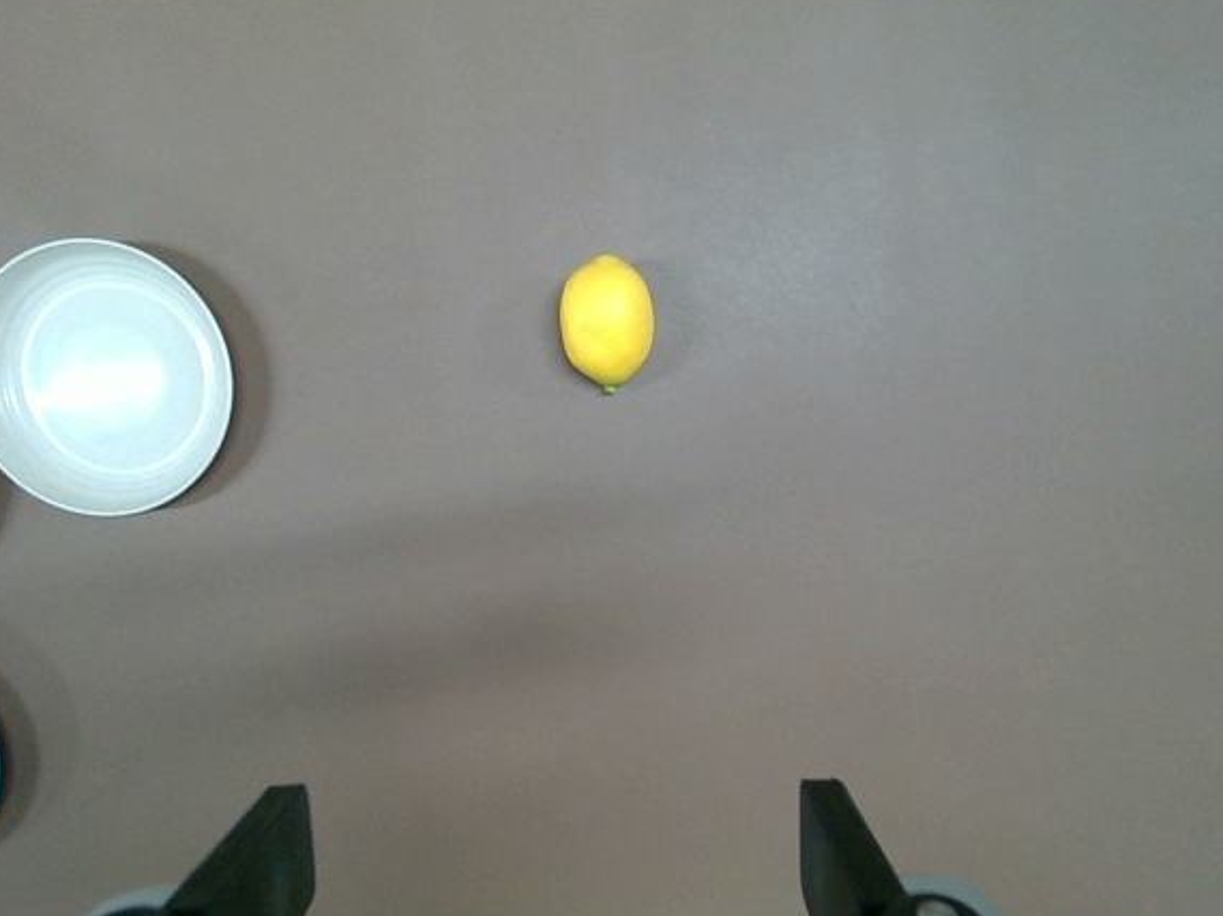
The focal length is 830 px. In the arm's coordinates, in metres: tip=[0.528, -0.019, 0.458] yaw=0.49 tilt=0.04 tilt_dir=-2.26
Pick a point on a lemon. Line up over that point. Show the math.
Lemon: at (603, 303)
Going straight down, the gripper lands at: (616, 488)
Error right in the picture ≈ -0.005 m
Error up in the picture ≈ 0.131 m
Picture right, in the arm's axes = (cos(yaw), sin(yaw)) = (cos(0.49), sin(0.49)) = (0.882, 0.471)
Picture up, in the arm's axes = (-sin(yaw), cos(yaw)) = (-0.471, 0.882)
Move = error right * picture right + error up * picture up = -0.005 * (0.882, 0.471) + 0.131 * (-0.471, 0.882) = (-0.066, 0.113) m
New position = tip + move = (0.528, -0.019) + (-0.066, 0.113) = (0.462, 0.094) m
Distance to move = sqrt((-0.066)^2 + 0.113^2) = 0.131 m
Lined up already (within 0.02 m)? 0.131 >= 0.02, so no
